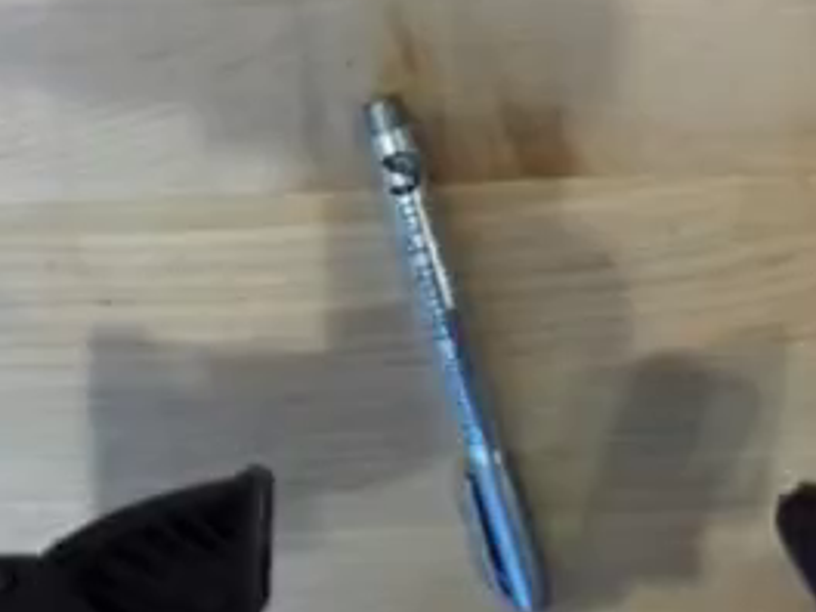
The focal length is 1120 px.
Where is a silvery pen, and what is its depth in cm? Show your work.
Position in the image: (455, 353)
Edges: (375, 99), (528, 611)
Apparent size = √((528 - 375)² + (611 - 99)²) = 534 px
Actual size ≈ 14.3 cm
Depth = focal length · actual size / apparent size = 1120 · 14.3 / 534 = 30.0 cm
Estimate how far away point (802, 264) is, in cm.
30.0
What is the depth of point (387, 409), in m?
0.304
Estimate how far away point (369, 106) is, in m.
0.286
